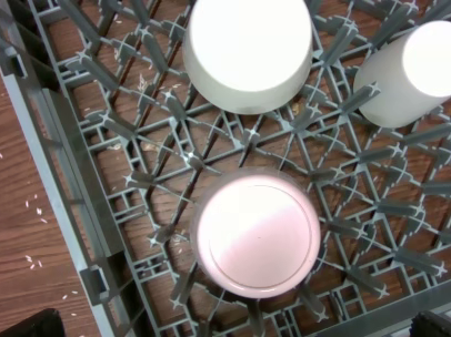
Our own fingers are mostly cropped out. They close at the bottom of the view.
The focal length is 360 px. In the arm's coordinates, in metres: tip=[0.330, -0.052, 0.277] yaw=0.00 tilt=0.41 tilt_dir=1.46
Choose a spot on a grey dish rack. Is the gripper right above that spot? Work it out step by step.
Grey dish rack: at (73, 211)
Where the gripper would land: (225, 237)
Error right in the picture ~ -0.127 m
Error up in the picture ~ 0.018 m
Picture right, in the arm's axes = (cos(yaw), sin(yaw)) = (cos(0.00), sin(0.00)) = (1.000, 0.000)
Picture up, in the arm's axes = (-sin(yaw), cos(yaw)) = (0.000, 1.000)
Move = error right * picture right + error up * picture up = -0.127 * (1.000, 0.000) + 0.018 * (0.000, 1.000) = (-0.127, 0.018) m
Target = tip + move = (0.330, -0.052) + (-0.127, 0.018) = (0.203, -0.034) m
Length of the move = sqrt((-0.127)**2 + 0.018**2) = 0.128 m
Lined up (within 0.02 m)? 0.128 >= 0.02, so no
